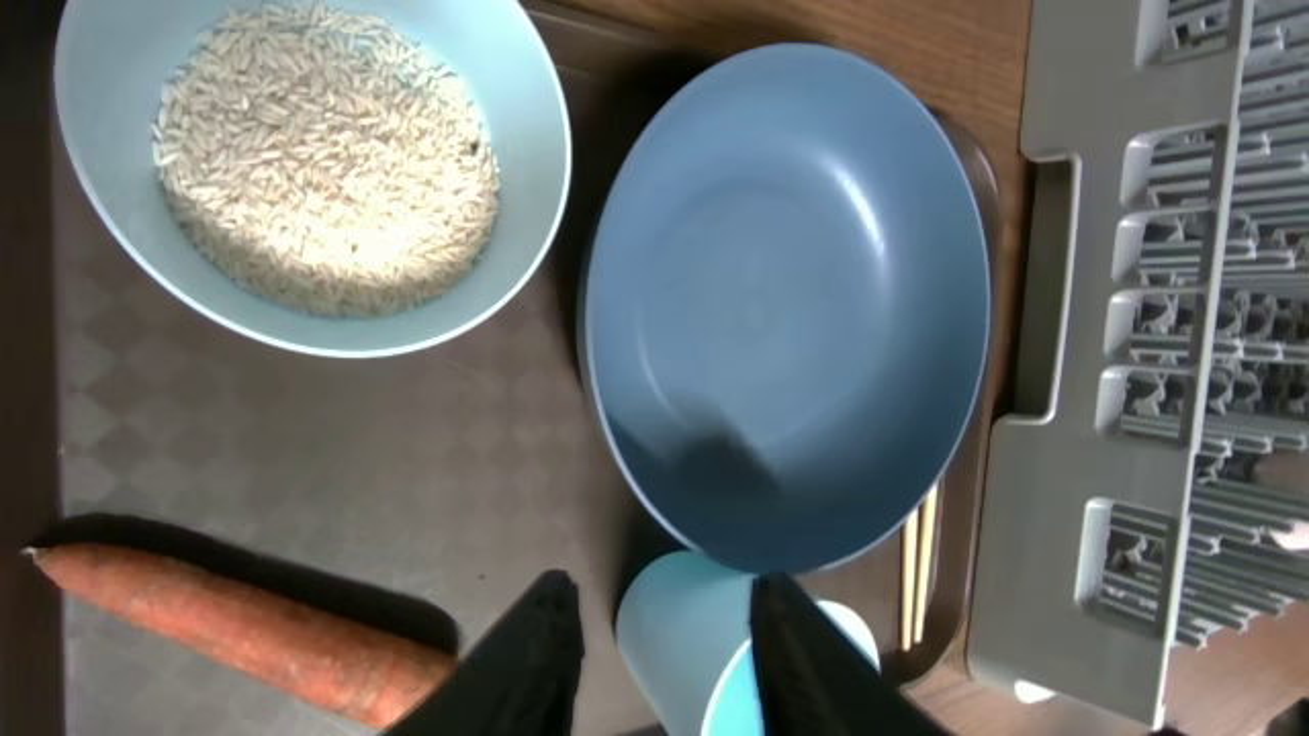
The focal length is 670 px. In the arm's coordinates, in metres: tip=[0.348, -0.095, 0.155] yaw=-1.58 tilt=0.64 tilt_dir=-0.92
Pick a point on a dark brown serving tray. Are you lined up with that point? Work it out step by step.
Dark brown serving tray: pixel (412, 477)
Where the gripper would land, going straight down: (424, 431)
Offset right in the image ≈ -0.004 m
Offset up in the image ≈ -0.016 m
Image right, in the arm's axes = (cos(yaw), sin(yaw)) = (cos(-1.58), sin(-1.58)) = (-0.009, -1.000)
Image up, in the arm's axes = (-sin(yaw), cos(yaw)) = (1.000, -0.009)
Move = offset right × image right + offset up × image up = -0.004 × (-0.009, -1.000) + (-0.016) × (1.000, -0.009) = (-0.016, 0.004) m
Target = tip + move = (0.348, -0.095) + (-0.016, 0.004) = (0.332, -0.091) m
Length of the move = √((-0.016)² + 0.004²) = 0.016 m
Lined up (within 0.02 m)? 0.016 < 0.02, so yes
